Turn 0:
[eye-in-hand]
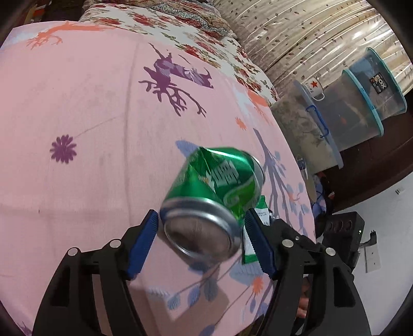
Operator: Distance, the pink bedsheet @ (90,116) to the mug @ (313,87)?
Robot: 822 mm
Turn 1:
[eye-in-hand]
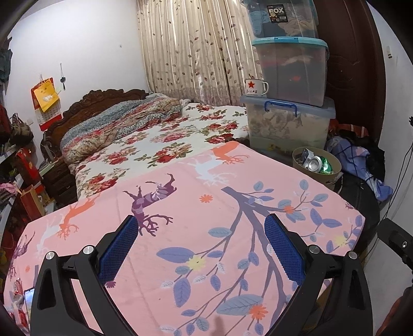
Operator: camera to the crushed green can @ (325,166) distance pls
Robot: 444 mm
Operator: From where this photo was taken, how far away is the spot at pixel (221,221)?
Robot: 329 mm
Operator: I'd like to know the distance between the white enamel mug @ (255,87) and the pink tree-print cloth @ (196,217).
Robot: 636 mm
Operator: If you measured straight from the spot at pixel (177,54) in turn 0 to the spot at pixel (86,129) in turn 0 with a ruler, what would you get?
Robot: 330 mm
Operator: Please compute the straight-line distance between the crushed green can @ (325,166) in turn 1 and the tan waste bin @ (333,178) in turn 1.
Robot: 52 mm
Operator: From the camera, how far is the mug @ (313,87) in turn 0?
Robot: 523 mm
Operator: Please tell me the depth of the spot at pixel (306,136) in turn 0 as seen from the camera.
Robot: 609 mm
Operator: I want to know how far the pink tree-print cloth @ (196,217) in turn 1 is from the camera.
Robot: 349 mm
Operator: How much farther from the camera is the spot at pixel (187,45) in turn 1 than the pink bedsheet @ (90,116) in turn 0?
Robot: 1241 mm
